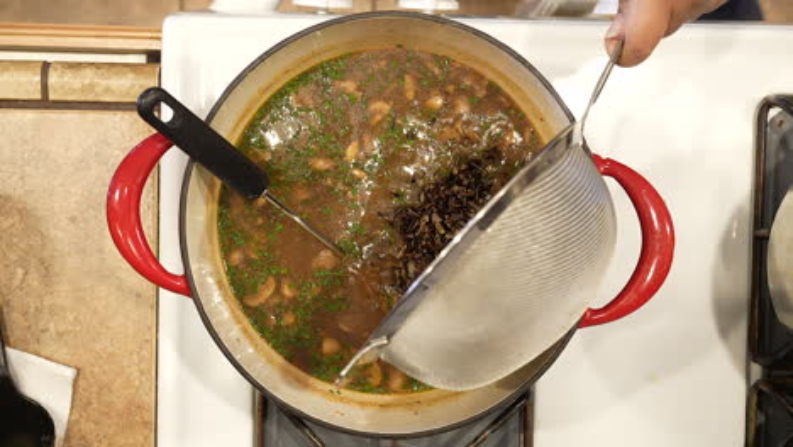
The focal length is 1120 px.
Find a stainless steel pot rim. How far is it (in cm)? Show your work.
Pixel: (185, 248)
Edges: (354, 14), (354, 434)
Apparent size = 434 - 14 = 420 px
Real size ~ 27.9 cm
Distance = focal length * real size / apparent size = 1120 * 27.9 / 420 = 74.4 cm
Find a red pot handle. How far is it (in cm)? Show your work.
Pixel: (649, 251)
Edges: (632, 312), (643, 178)
Apparent size = sqrt((643 - 632)**2 + (312 - 178)**2) = 134 px
Real size ~ 8.9 cm
Distance = focal length * real size / apparent size = 1120 * 8.9 / 134 = 74.4 cm
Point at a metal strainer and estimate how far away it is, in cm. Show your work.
Pixel: (512, 273)
Edges: (339, 378), (621, 165)
Apparent size = sqrt((621 - 339)**2 + (378 - 165)**2) = 353 px
Real size ~ 21.4 cm
Distance = focal length * real size / apparent size = 1120 * 21.4 / 353 = 67.9 cm
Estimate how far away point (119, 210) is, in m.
0.733
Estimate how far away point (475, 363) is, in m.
0.708
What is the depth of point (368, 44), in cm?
80.7
